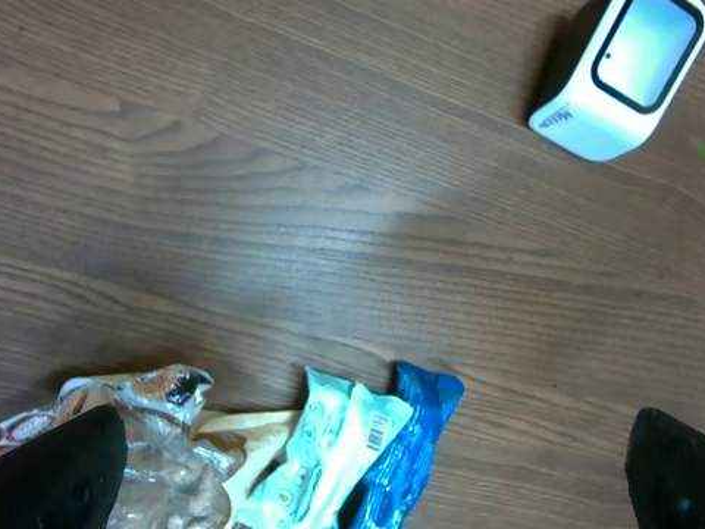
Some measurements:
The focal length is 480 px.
Distance of the small white barcode scanner at (617, 77) from the lens? A rough figure will do.
around 363 millimeters
How far is the point at (43, 340) from me, looking through this camera? A rough figure will do.
around 321 millimeters
For this image, determine the depth of the point at (75, 509). A rough figure will do.
around 77 millimeters
the depth at the point at (607, 284)? A rough figure will do.
around 439 millimeters
Distance between the small white barcode scanner at (617, 77) and the point at (572, 99) please
A rough figure will do.
around 39 millimeters
What is the depth value of the point at (364, 396)? A rough figure will do.
around 337 millimeters
